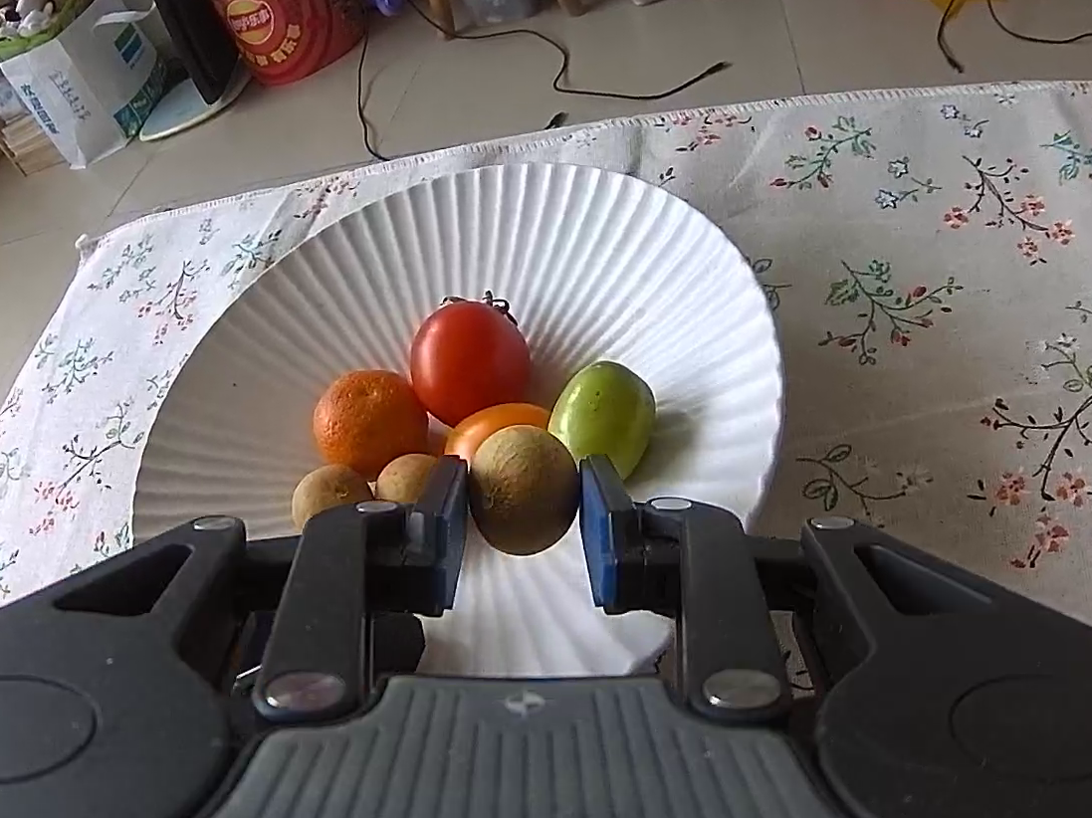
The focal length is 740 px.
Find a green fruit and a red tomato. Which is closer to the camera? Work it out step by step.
Green fruit: at (603, 419), depth ≈ 18.6 cm
Red tomato: at (470, 362), depth ≈ 22.2 cm
Compare the depths: 18.6 < 22.2
Closer: green fruit
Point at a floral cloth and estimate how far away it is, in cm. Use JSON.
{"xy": [1025, 323], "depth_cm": 20.9}
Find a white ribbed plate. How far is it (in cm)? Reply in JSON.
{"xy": [626, 263], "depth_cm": 23.8}
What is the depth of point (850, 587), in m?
0.071
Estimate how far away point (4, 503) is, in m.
0.307
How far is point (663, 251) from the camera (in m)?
0.230
